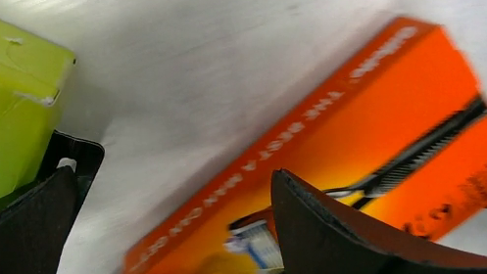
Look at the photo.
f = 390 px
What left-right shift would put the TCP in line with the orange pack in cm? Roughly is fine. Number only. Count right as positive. 9
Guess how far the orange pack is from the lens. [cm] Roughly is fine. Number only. 16
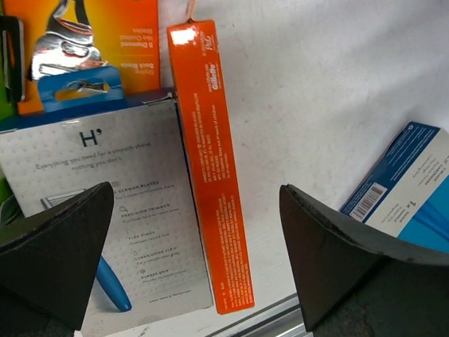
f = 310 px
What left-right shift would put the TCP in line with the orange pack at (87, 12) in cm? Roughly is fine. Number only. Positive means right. -8
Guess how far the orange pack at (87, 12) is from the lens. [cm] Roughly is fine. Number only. 21
